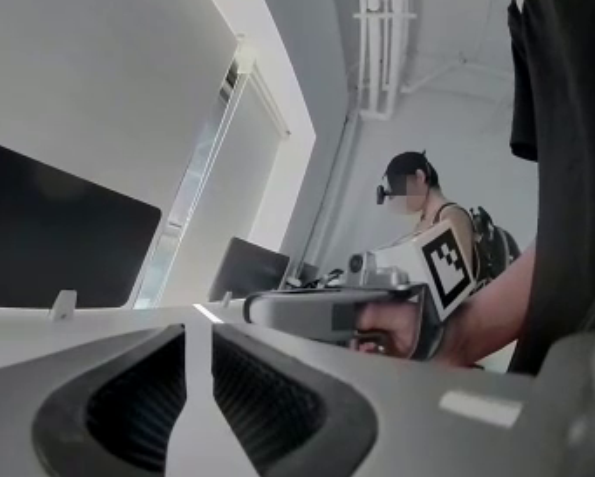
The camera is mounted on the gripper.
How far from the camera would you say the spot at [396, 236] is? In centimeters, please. Estimated at 312.9 cm.
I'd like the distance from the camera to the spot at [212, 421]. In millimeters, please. Roughly 347 mm from the viewpoint.
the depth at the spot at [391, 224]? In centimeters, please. The depth is 315.3 cm.
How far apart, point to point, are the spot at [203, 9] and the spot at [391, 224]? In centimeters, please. Looks like 290.5 cm.
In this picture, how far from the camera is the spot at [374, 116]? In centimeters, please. The camera is 317.3 cm from the spot at [374, 116].
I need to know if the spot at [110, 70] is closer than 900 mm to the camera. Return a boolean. true
